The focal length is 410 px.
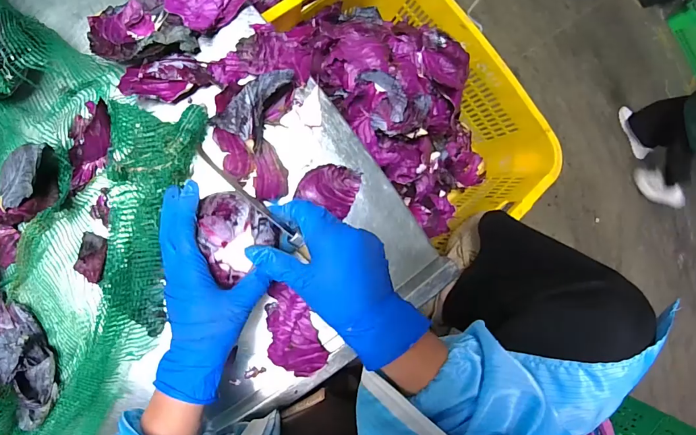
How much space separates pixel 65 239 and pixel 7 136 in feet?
0.578

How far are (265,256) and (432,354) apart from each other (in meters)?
0.164

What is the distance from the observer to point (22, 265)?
1.147 feet

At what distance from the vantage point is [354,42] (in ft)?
2.184

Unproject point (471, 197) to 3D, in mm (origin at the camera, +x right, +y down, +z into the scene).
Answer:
(301, -49, 954)

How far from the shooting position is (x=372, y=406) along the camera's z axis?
303 mm

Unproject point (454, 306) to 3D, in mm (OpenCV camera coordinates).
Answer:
(161, 130, 582)

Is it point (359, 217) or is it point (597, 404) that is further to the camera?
point (359, 217)

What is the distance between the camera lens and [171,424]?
0.964ft

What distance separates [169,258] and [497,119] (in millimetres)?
764

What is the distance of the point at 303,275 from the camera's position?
1.082 ft

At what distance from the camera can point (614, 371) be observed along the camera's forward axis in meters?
0.267

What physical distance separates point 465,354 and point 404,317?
0.201ft

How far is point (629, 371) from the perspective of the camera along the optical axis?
0.869ft

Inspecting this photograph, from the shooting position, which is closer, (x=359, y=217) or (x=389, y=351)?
(x=389, y=351)

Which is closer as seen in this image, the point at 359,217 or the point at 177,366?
the point at 177,366

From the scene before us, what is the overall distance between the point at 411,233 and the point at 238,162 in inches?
8.43

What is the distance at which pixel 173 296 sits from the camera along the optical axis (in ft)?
1.070

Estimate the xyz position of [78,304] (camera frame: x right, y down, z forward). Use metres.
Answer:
(-0.307, 0.098, 0.381)

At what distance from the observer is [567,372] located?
11.40 inches

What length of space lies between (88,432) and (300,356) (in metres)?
0.295
